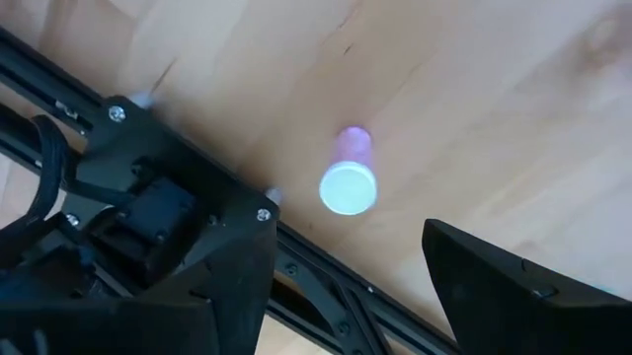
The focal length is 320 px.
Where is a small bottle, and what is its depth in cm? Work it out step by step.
Position in the image: (348, 187)
Edge pixels: (326, 171), (372, 171)
Apparent size = 372 - 326 = 46 px
Actual size ~ 2.2 cm
Distance from the camera = focal length * actual size / apparent size = 320 * 2.2 / 46 = 15.3 cm
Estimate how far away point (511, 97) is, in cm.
17.8
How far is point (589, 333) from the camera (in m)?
0.05
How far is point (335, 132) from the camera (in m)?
0.20
